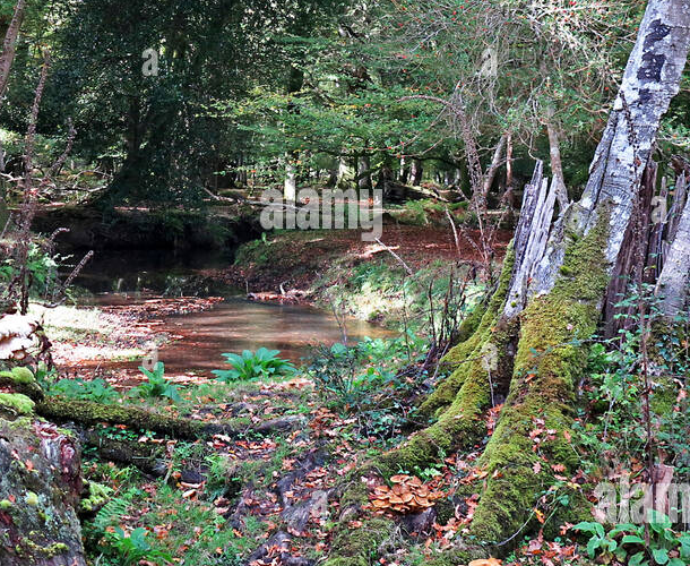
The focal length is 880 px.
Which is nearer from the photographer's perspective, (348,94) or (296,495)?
(296,495)

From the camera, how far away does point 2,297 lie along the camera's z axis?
28.1 ft

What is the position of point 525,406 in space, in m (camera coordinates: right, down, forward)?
(1.10, 0.76, 5.45)

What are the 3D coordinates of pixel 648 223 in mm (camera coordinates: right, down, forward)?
(2109, -415, 6198)

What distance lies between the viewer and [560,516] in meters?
4.89

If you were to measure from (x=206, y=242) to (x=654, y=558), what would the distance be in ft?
65.2

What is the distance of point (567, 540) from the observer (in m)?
4.81

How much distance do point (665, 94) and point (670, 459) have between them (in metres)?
2.68

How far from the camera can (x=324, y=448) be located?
6.40 m

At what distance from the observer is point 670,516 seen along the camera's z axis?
4.79 m

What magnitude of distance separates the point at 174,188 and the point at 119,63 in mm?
3217

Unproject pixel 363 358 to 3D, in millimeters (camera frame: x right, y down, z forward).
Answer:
(197, 821, 9685)

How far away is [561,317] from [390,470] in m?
1.53

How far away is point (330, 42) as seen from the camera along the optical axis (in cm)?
1676

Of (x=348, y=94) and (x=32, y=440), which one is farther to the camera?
(x=348, y=94)

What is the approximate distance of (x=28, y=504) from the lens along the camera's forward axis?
4.48 metres

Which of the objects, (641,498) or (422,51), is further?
(422,51)

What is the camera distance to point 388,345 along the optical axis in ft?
32.2

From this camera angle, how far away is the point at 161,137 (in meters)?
21.1

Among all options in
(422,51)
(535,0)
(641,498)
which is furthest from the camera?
(422,51)

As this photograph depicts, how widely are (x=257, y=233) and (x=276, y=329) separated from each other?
33.1 feet

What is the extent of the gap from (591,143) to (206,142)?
954 cm

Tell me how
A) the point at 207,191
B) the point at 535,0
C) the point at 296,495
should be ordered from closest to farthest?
the point at 296,495, the point at 535,0, the point at 207,191
